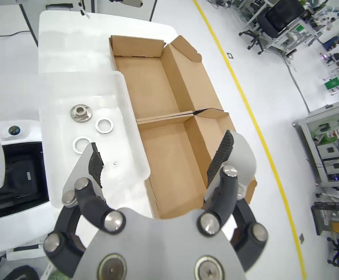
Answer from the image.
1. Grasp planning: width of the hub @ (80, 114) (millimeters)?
Somewhere near 55 mm.
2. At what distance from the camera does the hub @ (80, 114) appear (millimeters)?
Maybe 354 mm.
